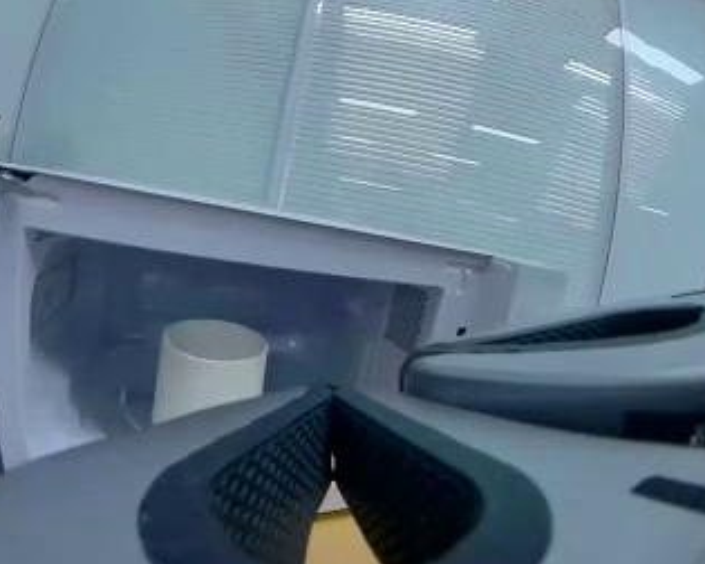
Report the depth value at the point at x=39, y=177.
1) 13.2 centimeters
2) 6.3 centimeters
1
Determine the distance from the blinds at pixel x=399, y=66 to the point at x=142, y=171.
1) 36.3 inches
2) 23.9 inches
1
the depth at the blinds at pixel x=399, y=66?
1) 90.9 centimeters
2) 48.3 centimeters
1
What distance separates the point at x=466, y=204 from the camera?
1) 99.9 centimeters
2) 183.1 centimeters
1
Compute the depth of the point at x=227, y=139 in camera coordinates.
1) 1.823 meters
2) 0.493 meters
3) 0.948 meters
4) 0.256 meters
3
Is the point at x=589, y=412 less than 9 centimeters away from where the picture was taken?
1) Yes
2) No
1
